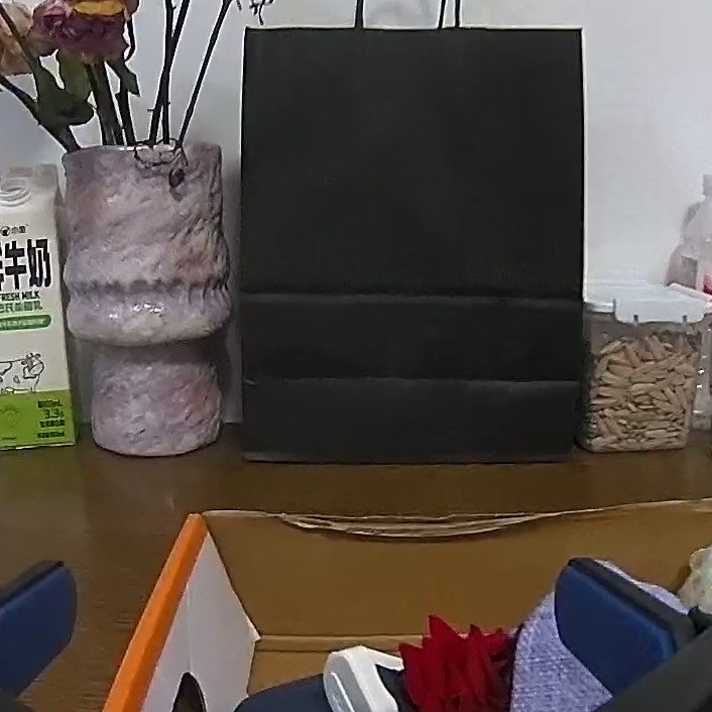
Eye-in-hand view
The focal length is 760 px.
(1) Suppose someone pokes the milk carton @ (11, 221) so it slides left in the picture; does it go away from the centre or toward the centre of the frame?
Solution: away from the centre
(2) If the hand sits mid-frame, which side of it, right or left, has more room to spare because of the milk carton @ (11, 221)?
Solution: right
